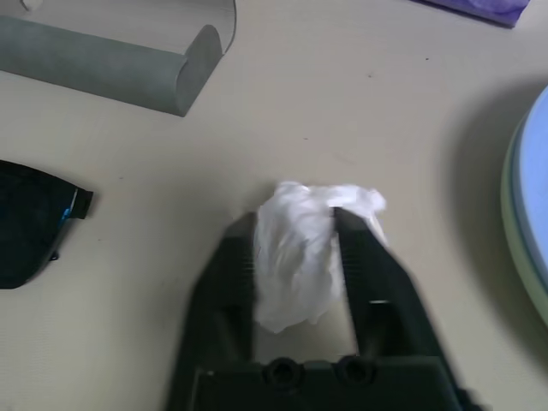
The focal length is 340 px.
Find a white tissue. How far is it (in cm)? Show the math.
Pixel: (300, 282)
Edges: (319, 187), (319, 316)
Apparent span = 316 - 187 = 129 px
Actual span ~ 5.2 cm
Distance = focal length * actual span / apparent span = 340 * 5.2 / 129 = 13.7 cm
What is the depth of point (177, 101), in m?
0.185
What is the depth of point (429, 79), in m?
0.214
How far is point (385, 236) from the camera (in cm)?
16.4
